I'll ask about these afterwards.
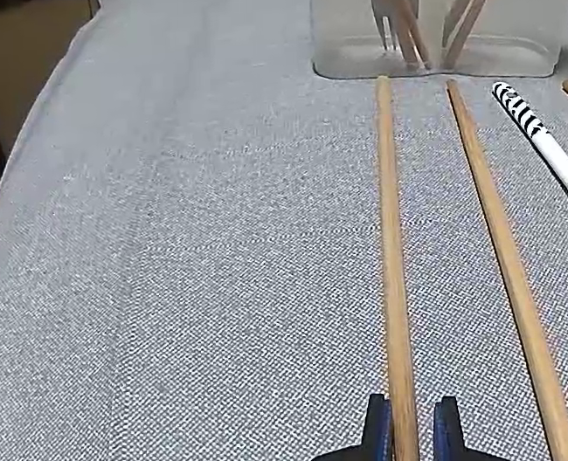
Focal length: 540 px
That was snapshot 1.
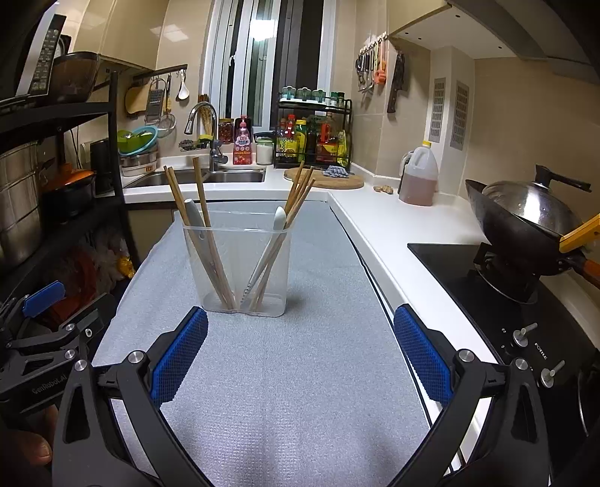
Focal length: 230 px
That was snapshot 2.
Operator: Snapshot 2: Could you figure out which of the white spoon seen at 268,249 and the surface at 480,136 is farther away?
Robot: the surface at 480,136
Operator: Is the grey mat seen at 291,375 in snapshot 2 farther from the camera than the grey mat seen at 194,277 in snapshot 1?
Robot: yes
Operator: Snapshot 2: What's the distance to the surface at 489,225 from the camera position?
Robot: 320 millimeters
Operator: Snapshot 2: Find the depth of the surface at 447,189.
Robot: 807 millimeters
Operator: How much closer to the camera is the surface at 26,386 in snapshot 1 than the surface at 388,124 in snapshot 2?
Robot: 649 millimeters
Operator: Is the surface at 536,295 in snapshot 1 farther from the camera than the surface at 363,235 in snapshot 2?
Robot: no
